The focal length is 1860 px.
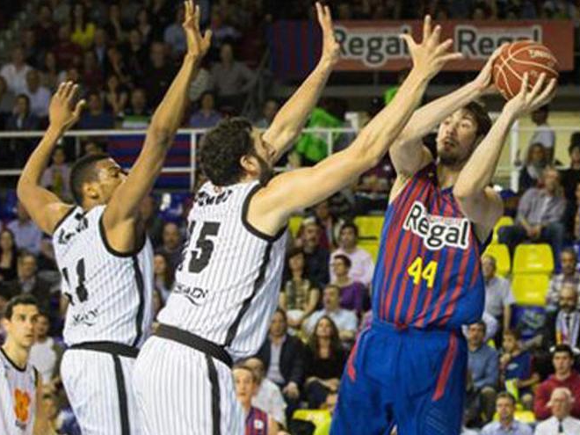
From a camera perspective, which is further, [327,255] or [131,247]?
[327,255]

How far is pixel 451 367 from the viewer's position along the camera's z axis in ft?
36.2

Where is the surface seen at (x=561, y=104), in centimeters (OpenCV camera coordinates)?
(384, -160, 2628)

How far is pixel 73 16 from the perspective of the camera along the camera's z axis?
2790 centimetres

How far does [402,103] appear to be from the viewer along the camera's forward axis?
9503 millimetres

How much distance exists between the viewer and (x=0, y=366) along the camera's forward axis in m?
12.7

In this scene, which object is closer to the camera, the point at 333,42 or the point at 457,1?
the point at 333,42

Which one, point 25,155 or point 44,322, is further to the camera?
point 25,155

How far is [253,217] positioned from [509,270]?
1170cm

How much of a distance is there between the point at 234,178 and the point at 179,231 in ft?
38.9

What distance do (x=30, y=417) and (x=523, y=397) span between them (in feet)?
24.1

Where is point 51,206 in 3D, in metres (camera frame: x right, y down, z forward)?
(-1.53, -0.07, 11.97)

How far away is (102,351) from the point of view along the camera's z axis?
11173mm

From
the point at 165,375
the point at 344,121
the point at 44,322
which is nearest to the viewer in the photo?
the point at 165,375

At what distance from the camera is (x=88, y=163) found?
37.8 feet

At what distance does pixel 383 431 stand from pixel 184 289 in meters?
1.79

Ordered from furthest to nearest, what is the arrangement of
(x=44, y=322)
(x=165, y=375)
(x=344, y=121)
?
(x=344, y=121), (x=44, y=322), (x=165, y=375)

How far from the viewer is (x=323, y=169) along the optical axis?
955cm

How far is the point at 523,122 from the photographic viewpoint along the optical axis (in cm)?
2513

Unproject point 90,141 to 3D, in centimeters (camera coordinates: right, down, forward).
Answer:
(-261, -99, 2432)

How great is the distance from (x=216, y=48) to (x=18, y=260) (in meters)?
5.69

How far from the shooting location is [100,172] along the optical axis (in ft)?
37.7

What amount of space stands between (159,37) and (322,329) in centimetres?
900
